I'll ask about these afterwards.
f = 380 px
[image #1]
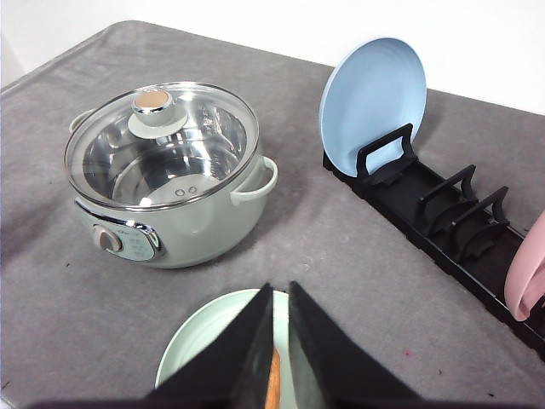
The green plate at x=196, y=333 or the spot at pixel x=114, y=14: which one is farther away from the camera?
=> The spot at pixel x=114, y=14.
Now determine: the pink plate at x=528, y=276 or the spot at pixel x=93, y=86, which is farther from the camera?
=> The spot at pixel x=93, y=86.
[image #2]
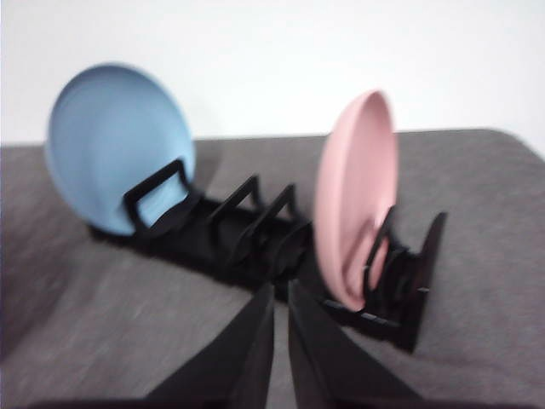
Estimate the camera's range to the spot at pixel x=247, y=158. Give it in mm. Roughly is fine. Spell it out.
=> Six hundred seventy-four millimetres.
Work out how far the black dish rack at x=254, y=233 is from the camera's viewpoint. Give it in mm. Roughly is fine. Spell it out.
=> Three hundred eighty-seven millimetres.
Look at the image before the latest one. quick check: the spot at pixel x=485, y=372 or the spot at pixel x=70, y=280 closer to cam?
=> The spot at pixel x=485, y=372.
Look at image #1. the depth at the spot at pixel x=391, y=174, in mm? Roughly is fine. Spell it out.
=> Five hundred ninety-nine millimetres.
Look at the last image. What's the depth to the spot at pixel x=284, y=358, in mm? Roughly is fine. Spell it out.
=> Three hundred forty-nine millimetres.
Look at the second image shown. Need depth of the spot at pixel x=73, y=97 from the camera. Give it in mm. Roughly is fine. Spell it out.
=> Four hundred twenty-one millimetres.
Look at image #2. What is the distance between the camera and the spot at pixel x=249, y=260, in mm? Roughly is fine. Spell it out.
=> Four hundred twenty-seven millimetres.
